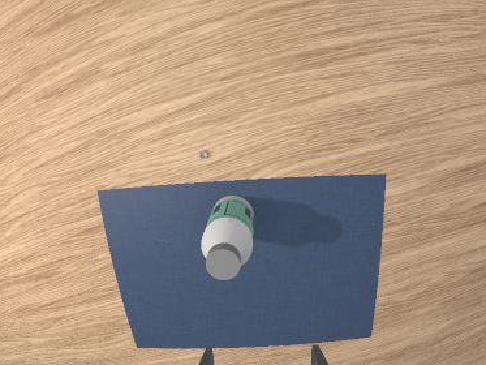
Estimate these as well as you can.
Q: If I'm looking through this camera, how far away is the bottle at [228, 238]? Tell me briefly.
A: Depth: 0.305 m.
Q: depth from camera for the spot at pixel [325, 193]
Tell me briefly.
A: About 0.402 m.
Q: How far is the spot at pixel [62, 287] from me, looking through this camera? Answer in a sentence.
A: That's 0.451 m.
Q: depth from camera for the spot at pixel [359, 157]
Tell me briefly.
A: About 0.390 m from the camera.
